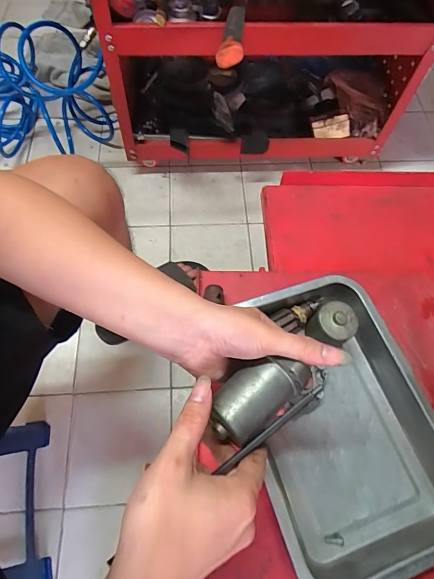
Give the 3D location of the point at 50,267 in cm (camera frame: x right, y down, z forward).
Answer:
(-13.8, -2.0, 31.4)

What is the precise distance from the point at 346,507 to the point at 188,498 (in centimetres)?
26.8

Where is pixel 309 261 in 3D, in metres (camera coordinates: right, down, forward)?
(0.138, -0.045, 0.573)

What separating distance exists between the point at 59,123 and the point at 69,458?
2.919 feet

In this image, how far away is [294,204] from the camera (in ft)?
2.056

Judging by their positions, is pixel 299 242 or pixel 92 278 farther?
pixel 299 242

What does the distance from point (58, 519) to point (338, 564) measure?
51.7 centimetres

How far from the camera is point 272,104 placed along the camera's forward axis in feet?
3.381

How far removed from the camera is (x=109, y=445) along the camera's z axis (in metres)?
0.772

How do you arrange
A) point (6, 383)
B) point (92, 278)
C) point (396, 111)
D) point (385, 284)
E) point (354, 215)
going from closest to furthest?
point (92, 278)
point (6, 383)
point (385, 284)
point (354, 215)
point (396, 111)

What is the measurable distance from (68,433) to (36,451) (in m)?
0.062

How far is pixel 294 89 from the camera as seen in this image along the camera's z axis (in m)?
1.007

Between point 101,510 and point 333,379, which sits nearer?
point 333,379

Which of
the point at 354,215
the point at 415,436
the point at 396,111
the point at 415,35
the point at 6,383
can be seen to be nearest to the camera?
the point at 6,383

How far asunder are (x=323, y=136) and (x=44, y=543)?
1035 mm

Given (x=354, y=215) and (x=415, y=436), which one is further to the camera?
(x=354, y=215)

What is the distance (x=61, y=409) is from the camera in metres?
0.789

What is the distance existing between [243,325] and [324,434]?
0.236 m

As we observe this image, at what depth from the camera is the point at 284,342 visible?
32.4 centimetres

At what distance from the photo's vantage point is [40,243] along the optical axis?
314 mm

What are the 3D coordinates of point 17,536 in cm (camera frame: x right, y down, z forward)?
(-34.6, 42.3, 69.8)

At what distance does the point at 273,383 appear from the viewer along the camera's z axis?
13.44 inches

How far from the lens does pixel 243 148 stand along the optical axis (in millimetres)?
950
